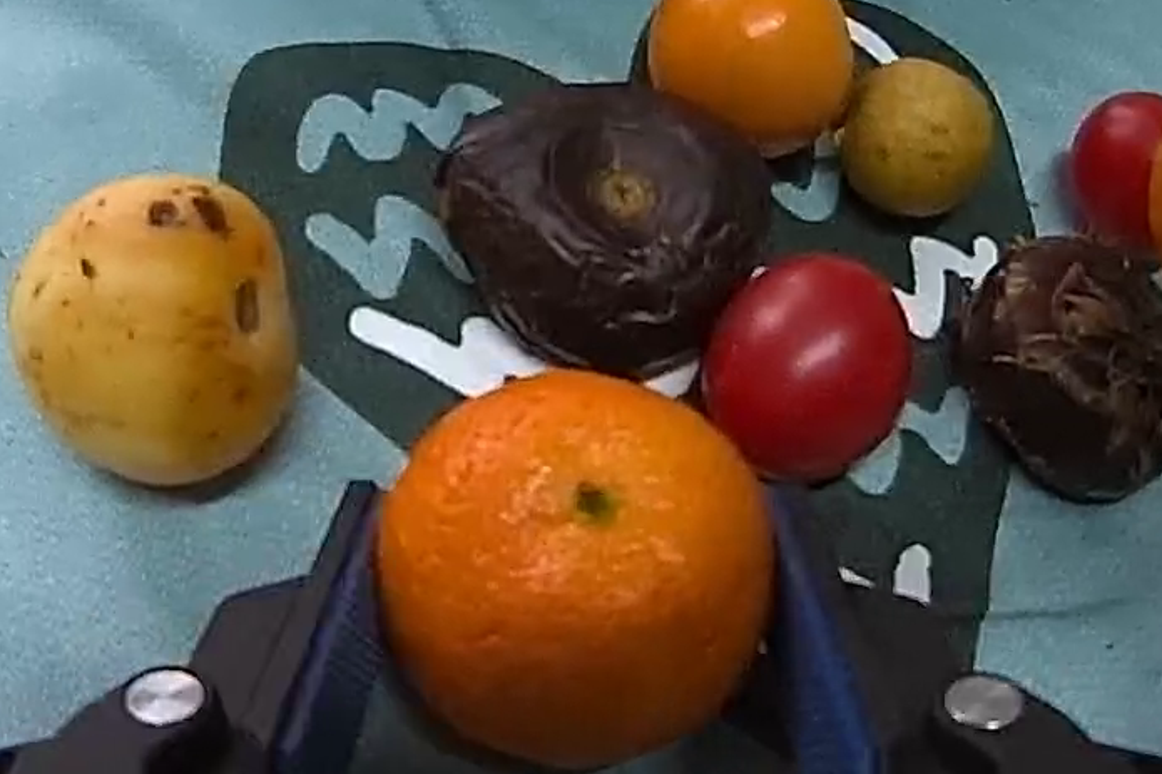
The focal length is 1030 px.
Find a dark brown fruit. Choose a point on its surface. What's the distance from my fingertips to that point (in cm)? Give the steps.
Where the fingertips would meet: at (569, 511), depth ≈ 13.1 cm
Dark brown fruit: at (602, 219), depth ≈ 13.7 cm
Forward = object depth - fingertip depth = 13.7 - 13.1 = 0.6 cm
Right of the fingertips ≈ 0.4 cm
Down from the fingertips ≈ -3.8 cm
Straight-line distance = sqrt(forward^2 + right^2 + down^2) = sqrt(0.6^2 + 0.4^2 + (-3.8)^2) = 3.9 cm
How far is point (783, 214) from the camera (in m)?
0.17
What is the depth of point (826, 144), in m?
0.18
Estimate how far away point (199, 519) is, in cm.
12.2
